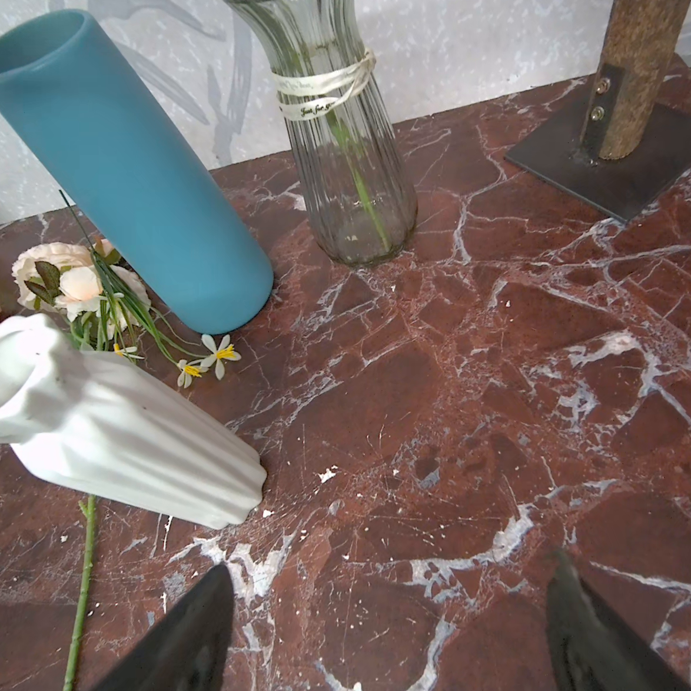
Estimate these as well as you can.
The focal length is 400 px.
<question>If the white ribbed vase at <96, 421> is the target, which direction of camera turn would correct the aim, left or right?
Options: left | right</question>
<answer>left</answer>
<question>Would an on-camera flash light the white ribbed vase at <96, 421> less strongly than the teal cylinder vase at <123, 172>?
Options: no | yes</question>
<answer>no</answer>
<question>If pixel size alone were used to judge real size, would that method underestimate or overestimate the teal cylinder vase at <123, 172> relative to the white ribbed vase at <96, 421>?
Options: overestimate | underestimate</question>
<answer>underestimate</answer>
